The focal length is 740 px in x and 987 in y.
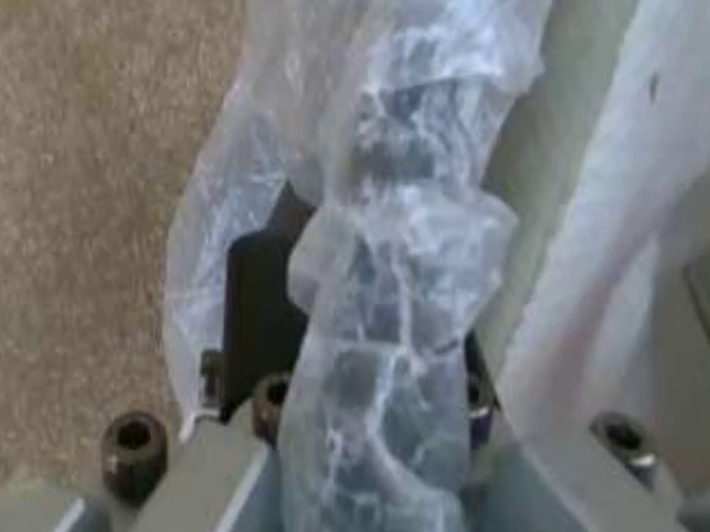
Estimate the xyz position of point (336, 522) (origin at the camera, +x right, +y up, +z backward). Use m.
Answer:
(-0.003, -0.024, -0.093)

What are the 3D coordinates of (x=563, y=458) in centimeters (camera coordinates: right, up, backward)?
(2.4, -1.7, -9.3)

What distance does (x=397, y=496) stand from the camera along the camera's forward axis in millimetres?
93

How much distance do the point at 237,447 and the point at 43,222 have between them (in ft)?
0.892

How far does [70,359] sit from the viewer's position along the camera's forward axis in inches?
12.69

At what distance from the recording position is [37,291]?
1.065ft

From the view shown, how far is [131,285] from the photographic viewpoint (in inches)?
13.01

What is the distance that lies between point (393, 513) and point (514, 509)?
15mm

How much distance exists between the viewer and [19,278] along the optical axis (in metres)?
0.324

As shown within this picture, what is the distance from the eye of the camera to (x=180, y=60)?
0.347m

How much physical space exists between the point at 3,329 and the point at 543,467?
0.292m

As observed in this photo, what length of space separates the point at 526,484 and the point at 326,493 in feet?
0.080

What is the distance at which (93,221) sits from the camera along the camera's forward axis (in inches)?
13.07

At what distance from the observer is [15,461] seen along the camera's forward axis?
1.028 ft

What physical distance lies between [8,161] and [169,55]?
0.085 m

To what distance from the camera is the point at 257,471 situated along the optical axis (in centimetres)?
9.0

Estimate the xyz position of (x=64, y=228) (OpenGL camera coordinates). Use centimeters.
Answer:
(-13.5, 1.3, -33.0)
